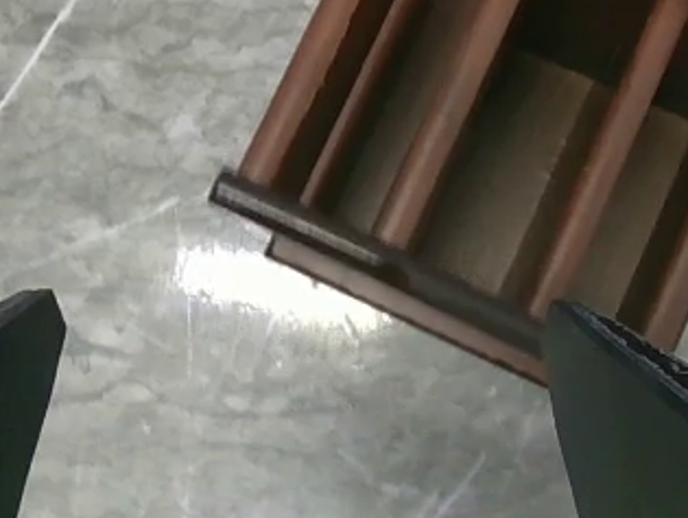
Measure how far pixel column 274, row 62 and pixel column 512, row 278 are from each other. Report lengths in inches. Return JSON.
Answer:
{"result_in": 4.9}
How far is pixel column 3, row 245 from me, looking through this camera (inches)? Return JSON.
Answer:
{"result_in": 13.3}
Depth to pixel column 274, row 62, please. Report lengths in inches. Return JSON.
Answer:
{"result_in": 13.2}
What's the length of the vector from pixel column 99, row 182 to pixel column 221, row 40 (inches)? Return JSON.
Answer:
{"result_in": 2.9}
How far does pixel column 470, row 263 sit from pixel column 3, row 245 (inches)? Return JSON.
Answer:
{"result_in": 7.2}
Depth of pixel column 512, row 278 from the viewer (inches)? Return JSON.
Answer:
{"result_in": 12.4}
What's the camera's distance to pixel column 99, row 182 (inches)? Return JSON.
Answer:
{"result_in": 13.3}
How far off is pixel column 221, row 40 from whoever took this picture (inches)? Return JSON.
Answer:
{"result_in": 13.3}
